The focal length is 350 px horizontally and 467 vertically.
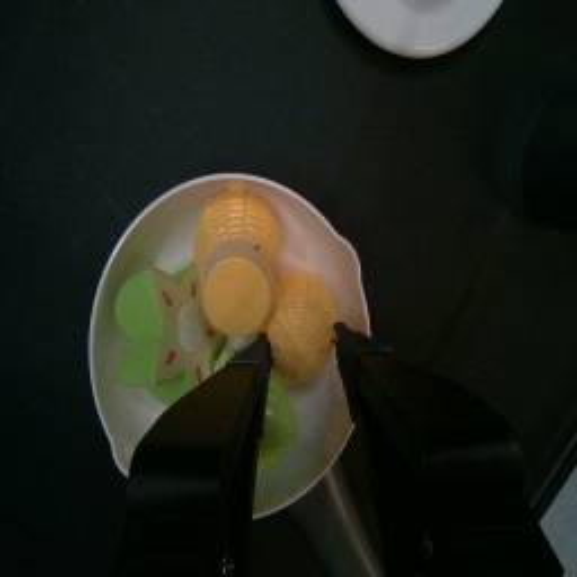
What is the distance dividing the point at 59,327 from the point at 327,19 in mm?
161

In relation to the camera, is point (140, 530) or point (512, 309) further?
point (512, 309)

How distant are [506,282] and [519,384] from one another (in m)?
0.047

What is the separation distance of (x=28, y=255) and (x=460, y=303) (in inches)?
8.21

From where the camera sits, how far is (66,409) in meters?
0.173

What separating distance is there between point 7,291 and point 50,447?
0.202 ft

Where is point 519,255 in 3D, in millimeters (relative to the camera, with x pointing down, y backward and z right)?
(-14, -182, 119)

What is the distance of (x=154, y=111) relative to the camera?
0.495 ft

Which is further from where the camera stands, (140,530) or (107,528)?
(107,528)

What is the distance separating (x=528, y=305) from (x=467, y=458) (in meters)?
0.150

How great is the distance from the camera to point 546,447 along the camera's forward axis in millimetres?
206

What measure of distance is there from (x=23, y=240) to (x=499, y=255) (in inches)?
8.95

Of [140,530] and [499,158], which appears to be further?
[499,158]

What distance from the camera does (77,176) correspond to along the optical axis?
0.153 meters

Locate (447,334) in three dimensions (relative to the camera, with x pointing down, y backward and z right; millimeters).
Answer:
(17, -185, 83)

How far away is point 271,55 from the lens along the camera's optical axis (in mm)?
151

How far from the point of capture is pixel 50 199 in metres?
0.154

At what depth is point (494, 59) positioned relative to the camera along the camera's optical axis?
162 millimetres

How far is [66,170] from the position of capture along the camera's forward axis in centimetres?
15.2

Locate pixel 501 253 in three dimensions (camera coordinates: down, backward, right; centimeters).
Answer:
(-1.4, -18.0, 10.9)

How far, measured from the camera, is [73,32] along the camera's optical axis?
0.468 ft
